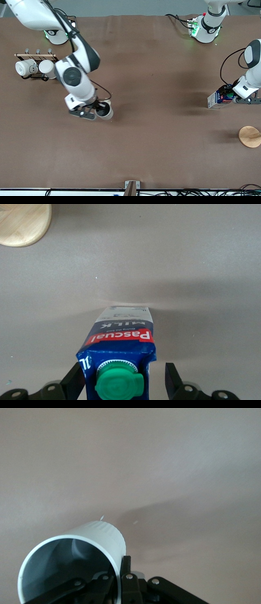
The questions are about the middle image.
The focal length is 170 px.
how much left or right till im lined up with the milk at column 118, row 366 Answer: Left: 0.2cm
